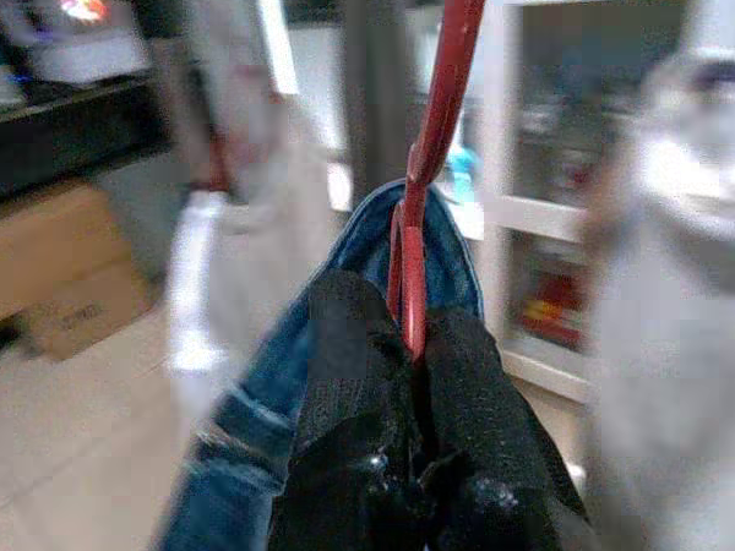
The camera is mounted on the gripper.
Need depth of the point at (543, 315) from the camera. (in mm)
Roughly 1078 millimetres.
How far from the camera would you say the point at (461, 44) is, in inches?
Roughly 2.6 inches.
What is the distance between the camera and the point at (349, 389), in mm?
Roughly 65 millimetres.
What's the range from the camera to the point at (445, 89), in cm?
Roughly 6.9 centimetres.
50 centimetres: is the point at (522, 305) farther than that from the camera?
Yes.
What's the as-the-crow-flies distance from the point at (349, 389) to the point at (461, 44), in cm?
Roughly 4.7 centimetres.
